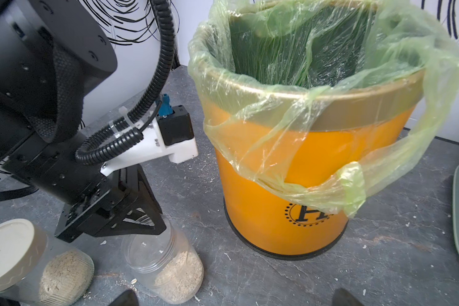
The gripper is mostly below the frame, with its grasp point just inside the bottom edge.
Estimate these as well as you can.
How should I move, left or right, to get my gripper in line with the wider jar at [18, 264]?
Left
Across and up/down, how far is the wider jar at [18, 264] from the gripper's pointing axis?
25.1 cm left and 9.8 cm down
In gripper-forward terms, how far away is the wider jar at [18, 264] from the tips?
10.7 cm
